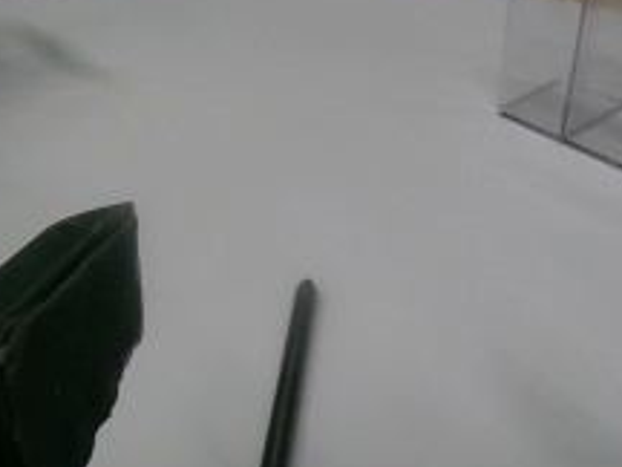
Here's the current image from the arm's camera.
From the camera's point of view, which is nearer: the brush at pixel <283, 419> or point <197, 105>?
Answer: the brush at pixel <283, 419>
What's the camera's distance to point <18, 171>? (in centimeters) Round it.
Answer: Around 31 centimeters.
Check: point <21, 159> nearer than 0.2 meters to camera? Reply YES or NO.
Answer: NO
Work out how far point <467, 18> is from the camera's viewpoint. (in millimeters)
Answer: Maybe 442 millimeters.
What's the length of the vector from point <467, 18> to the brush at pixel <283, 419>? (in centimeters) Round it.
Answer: Looks like 35 centimeters.
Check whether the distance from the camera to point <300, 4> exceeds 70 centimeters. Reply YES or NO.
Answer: NO
